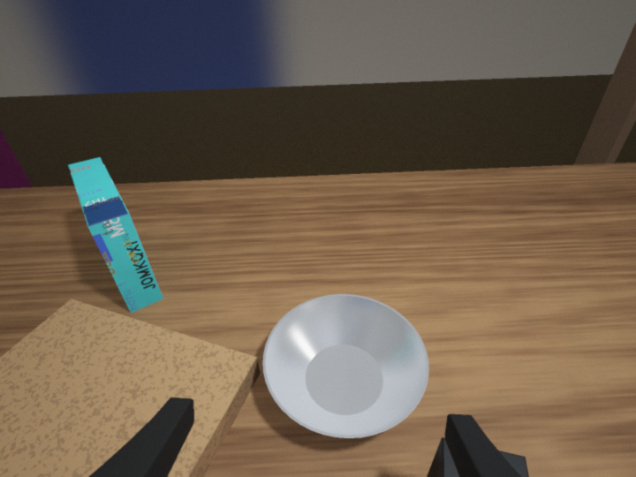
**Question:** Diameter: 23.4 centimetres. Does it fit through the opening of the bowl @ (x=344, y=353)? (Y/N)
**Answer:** N.

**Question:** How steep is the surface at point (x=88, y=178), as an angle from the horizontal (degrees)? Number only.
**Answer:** 0

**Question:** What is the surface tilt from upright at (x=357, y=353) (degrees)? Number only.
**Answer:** 90

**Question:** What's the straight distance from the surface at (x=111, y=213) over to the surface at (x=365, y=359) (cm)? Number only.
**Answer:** 25.0

